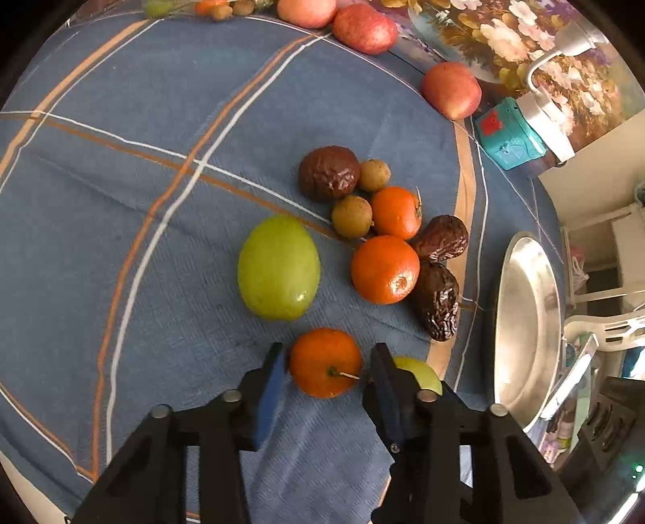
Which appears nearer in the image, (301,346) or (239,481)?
(239,481)

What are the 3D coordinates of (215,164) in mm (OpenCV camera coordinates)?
(-64, -69, 121)

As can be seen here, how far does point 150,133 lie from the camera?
0.105 metres

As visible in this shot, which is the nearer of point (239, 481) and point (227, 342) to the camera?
point (239, 481)

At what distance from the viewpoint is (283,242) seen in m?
0.102

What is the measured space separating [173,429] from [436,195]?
22.2 cm

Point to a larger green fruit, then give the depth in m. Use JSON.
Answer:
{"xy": [278, 267], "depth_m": 0.100}

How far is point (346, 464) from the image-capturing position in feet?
0.417

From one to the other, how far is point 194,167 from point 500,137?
0.342m

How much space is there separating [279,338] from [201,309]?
0.042 meters

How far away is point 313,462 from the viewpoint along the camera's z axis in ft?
0.393

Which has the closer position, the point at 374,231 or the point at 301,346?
the point at 301,346

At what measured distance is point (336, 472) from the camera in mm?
124

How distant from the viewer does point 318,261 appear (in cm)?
11.4

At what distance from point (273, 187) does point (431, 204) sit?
0.403 ft

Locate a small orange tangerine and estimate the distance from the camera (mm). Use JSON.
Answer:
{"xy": [324, 361], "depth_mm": 107}

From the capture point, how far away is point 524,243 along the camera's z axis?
0.206 meters

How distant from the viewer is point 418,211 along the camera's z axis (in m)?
0.138

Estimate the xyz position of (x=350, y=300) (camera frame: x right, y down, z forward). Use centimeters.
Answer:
(1.4, 1.0, 14.3)
